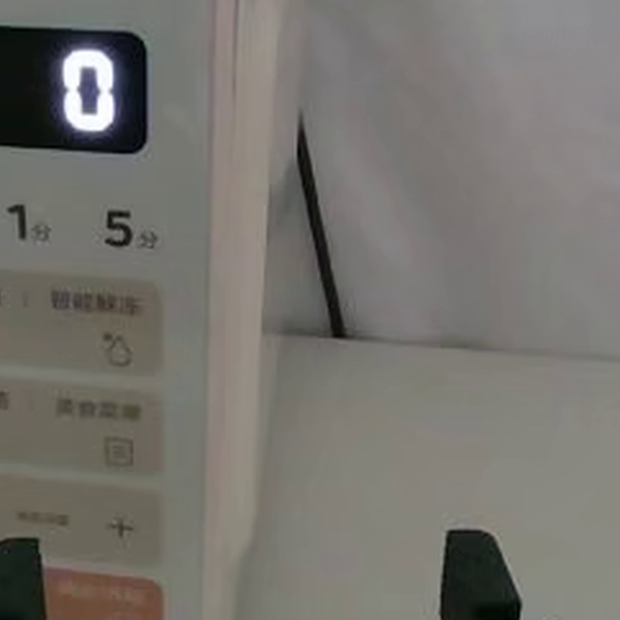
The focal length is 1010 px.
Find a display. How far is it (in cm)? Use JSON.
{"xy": [3, 85], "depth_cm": 19.2}
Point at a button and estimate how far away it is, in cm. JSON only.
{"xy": [88, 521], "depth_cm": 23.1}
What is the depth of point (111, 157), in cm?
19.5
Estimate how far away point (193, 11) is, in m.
0.181
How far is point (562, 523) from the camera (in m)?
0.405
